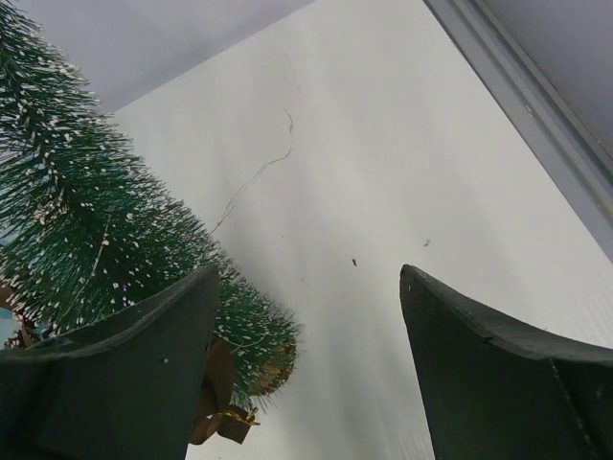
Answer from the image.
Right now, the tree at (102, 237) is 0.090 m from the gripper tips.
